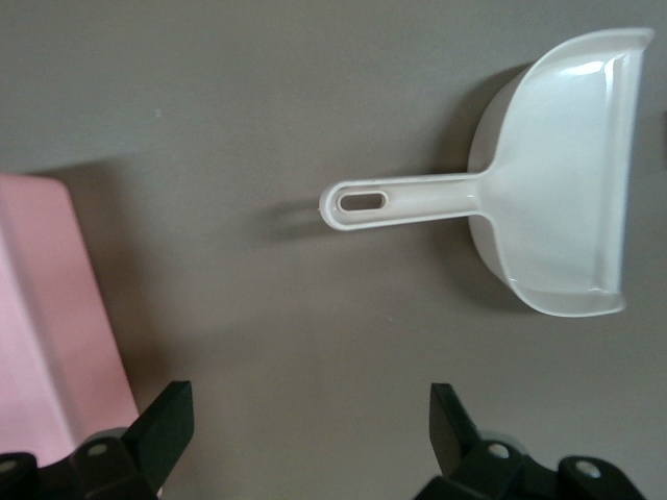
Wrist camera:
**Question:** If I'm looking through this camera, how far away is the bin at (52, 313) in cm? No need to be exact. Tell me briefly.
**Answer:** It's 26 centimetres away.

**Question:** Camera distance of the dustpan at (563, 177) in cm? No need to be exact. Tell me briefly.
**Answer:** 35 centimetres from the camera.

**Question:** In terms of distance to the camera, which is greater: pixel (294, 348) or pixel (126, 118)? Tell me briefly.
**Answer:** Probably pixel (294, 348).

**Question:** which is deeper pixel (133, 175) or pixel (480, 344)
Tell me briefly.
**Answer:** Farther: pixel (480, 344)

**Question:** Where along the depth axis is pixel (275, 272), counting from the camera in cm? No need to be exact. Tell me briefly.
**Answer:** The depth is 35 centimetres.

